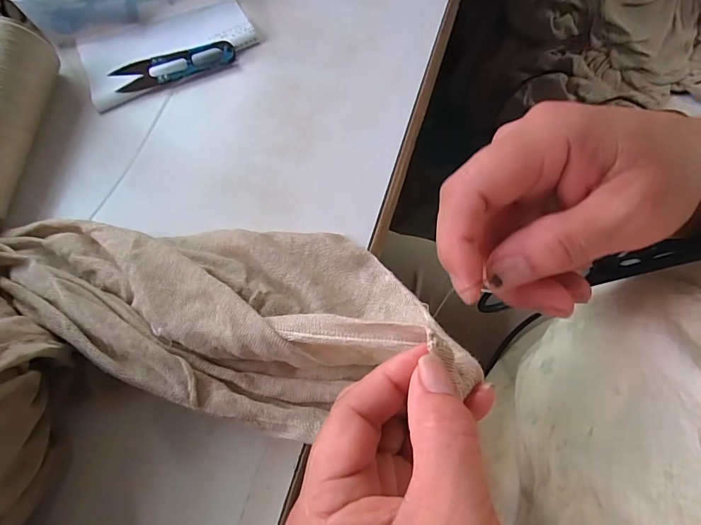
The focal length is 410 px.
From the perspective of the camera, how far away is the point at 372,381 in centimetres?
15.4

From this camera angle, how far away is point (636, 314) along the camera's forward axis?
18.7 cm

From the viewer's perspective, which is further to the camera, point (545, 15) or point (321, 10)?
point (545, 15)

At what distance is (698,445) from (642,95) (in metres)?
0.666

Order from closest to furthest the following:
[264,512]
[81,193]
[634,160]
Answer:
[634,160]
[264,512]
[81,193]

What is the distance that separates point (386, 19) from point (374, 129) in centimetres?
11.5

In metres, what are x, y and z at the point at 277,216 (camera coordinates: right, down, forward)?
(-0.054, -0.033, 0.298)

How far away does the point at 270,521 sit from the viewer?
0.230 meters

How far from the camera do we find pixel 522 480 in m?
0.197

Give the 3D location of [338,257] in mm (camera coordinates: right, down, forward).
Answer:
(-8, -4, 270)

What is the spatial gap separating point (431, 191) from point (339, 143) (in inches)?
30.62

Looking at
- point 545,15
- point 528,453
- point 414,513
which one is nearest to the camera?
point 414,513

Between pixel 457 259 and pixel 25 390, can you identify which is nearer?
pixel 457 259

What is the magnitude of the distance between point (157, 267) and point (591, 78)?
0.670 meters

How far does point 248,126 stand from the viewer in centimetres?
32.6

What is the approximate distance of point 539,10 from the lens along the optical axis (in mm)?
628

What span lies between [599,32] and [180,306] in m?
0.711

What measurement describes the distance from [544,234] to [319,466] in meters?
0.113

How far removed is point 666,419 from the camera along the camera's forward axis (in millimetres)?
158

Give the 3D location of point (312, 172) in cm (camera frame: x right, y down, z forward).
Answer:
(-2.8, -6.7, 30.4)

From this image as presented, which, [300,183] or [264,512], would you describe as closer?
[264,512]

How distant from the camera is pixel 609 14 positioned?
0.604 meters

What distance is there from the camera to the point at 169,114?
33.3 centimetres
